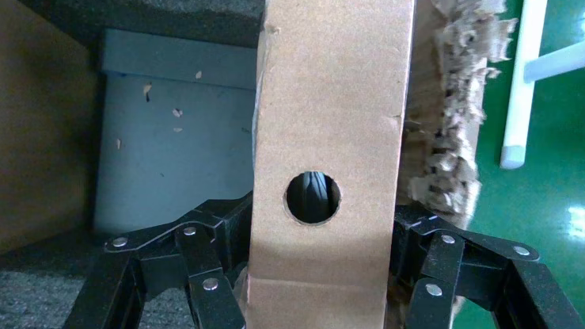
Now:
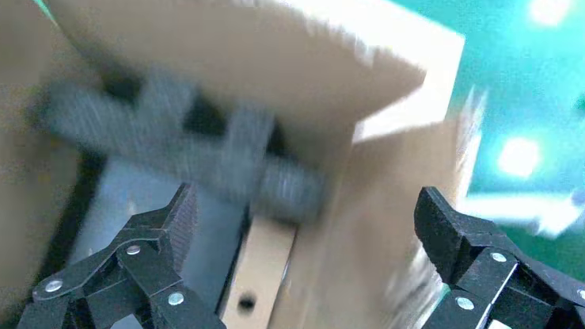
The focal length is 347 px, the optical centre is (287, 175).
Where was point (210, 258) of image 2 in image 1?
[235, 132]
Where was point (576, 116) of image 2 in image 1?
out of view
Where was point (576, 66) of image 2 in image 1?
out of view
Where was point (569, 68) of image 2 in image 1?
out of view
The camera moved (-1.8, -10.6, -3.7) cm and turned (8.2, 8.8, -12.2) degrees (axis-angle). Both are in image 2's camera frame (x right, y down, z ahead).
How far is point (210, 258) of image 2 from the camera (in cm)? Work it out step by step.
In image 1: (235, 132)
Lens distortion: small
Without the rotation = (235, 132) rotated by (-8.2, -8.8, 12.2) degrees = (185, 165)
Shift in y = 165 - 258 = -93 px
Pixels from centre = 165 - 175 = -10 px
Depth = (focal length · move down - pixels from centre · move ahead) / shift = (347 · (-10.6) - (-10) · (-3.7)) / (-93) = (-3678.2 - 37) / (-93) = -3715.2 / (-93) = 39.9 cm
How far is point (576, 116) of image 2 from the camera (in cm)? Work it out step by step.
In image 1: out of view, so can't triangulate
Depth by eye ≈ 48.8 cm
